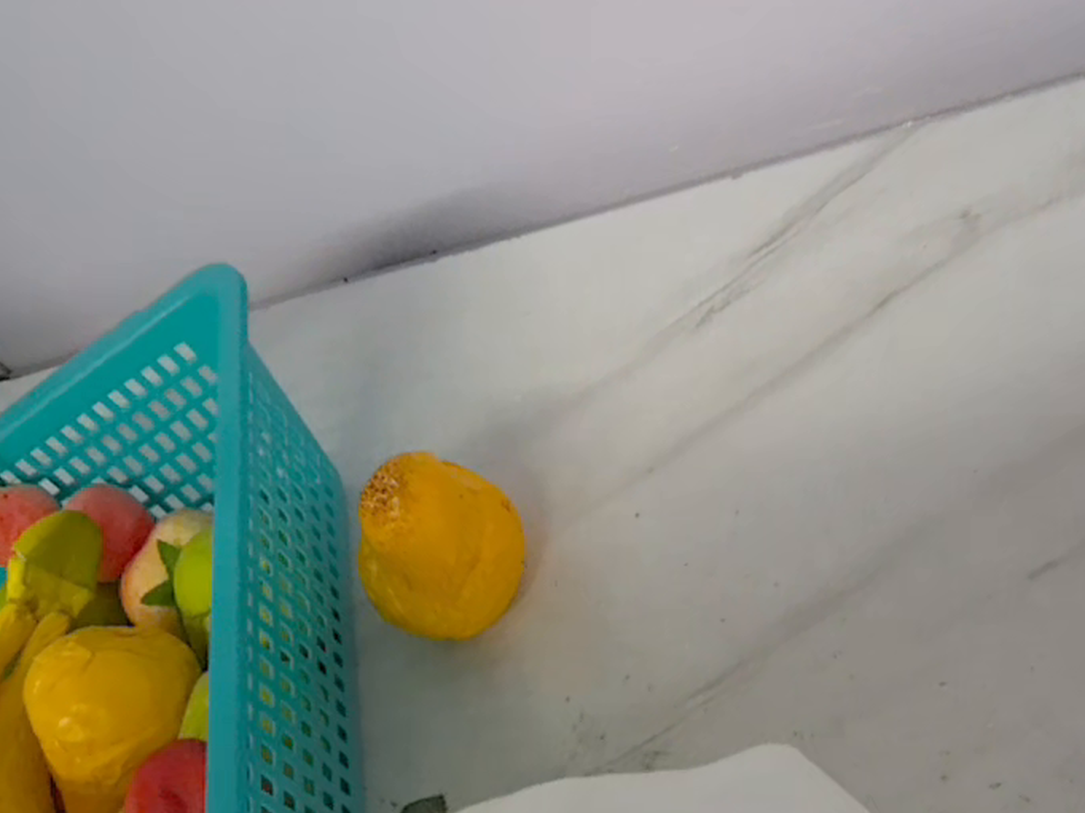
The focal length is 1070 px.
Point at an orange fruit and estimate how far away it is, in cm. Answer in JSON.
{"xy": [437, 525], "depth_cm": 38.2}
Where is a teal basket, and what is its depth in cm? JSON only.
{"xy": [161, 418], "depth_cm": 49.8}
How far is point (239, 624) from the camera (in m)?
0.347
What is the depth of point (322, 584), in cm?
44.6
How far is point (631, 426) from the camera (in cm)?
43.4
